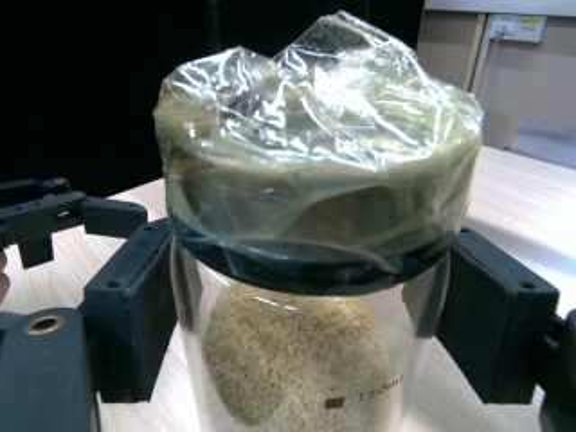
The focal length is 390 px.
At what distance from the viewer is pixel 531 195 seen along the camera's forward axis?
17.13 inches

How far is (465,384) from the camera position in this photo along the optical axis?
24.0 centimetres

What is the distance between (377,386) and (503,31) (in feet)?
5.784

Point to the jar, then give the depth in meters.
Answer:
[308,359], 0.056 meters

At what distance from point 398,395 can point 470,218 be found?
367 mm

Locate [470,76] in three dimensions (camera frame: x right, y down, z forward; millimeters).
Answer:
(738, -566, 1623)

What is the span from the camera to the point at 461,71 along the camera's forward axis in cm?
164.5

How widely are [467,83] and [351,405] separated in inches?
72.24

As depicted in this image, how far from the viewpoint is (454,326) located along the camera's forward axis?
8.4cm

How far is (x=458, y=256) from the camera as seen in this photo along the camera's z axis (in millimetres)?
81

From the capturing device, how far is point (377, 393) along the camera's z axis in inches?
2.44

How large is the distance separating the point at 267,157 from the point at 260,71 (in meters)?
0.014

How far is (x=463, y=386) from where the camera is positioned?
0.785 ft

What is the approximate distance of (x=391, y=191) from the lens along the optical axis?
41mm

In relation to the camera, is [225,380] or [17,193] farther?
[17,193]

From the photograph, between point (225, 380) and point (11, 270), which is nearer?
point (225, 380)

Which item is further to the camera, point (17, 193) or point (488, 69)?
point (488, 69)

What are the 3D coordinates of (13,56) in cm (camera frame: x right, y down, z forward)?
(-60.7, -35.3, 82.5)
